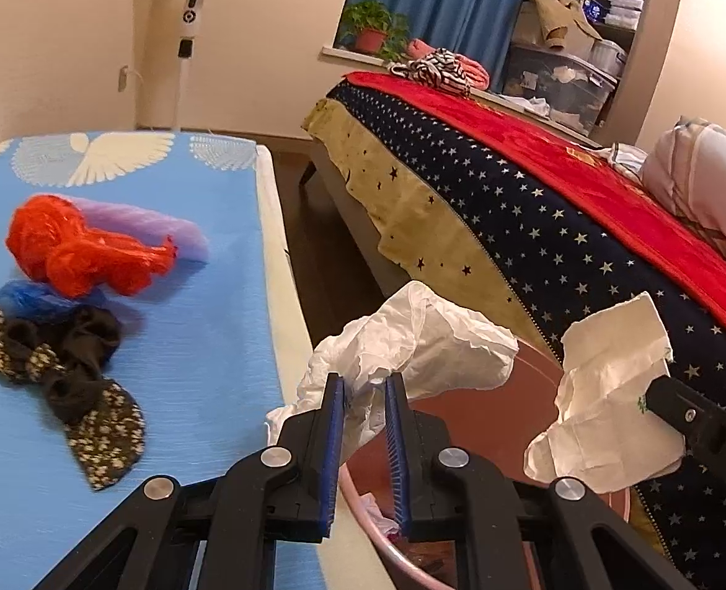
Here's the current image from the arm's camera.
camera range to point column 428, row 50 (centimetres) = 178.7
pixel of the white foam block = No white foam block visible
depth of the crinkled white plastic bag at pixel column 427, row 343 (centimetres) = 12.7
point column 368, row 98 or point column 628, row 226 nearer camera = point column 628, row 226
